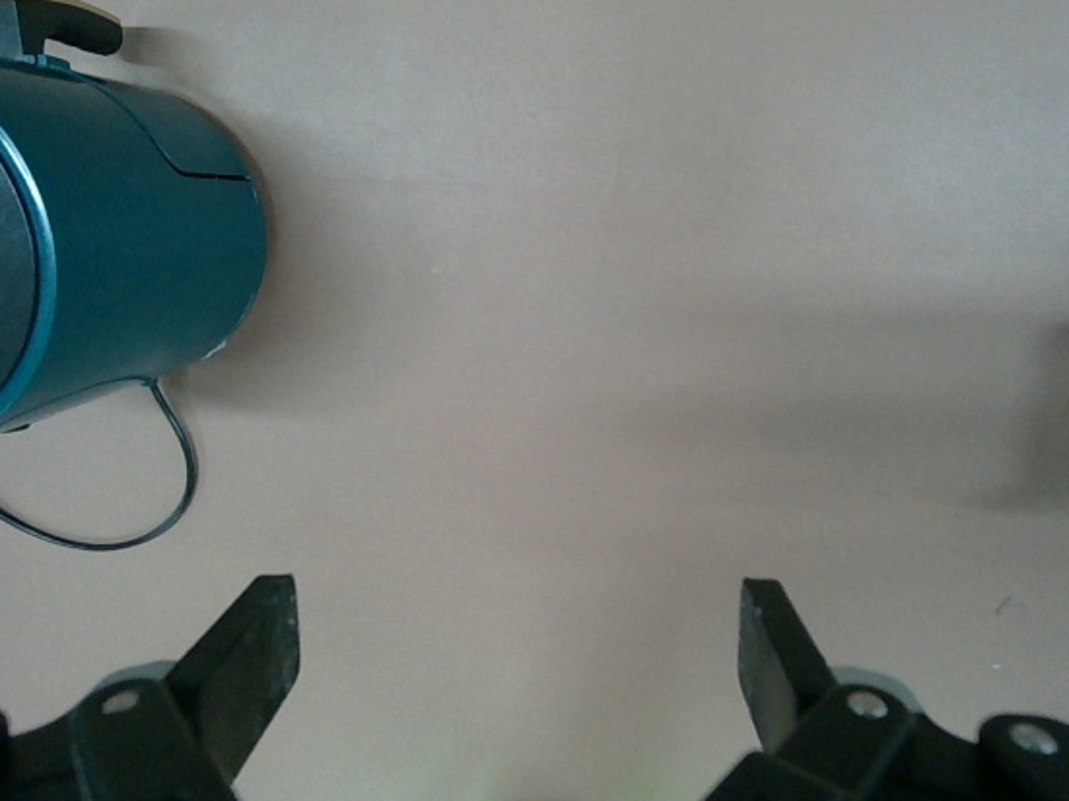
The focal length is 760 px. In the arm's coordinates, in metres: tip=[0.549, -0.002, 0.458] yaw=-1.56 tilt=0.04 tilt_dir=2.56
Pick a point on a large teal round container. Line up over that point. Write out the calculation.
Large teal round container: at (84, 236)
Going straight down, the gripper lands at: (567, 348)
Gap right in the picture ≈ -0.248 m
Gap up in the picture ≈ 0.095 m
Picture right, in the arm's axes = (cos(yaw), sin(yaw)) = (cos(-1.56), sin(-1.56)) = (0.011, -1.000)
Picture up, in the arm's axes = (-sin(yaw), cos(yaw)) = (1.000, 0.011)
Move = gap right · picture right + gap up · picture up = -0.248 · (0.011, -1.000) + 0.095 · (1.000, 0.011) = (0.092, 0.249) m
New position = tip + move = (0.549, -0.002) + (0.092, 0.249) = (0.641, 0.247) m
Length of the move = √(0.092² + 0.249²) = 0.265 m
Lined up already (within 0.02 m)? 0.265 ≥ 0.02, so no
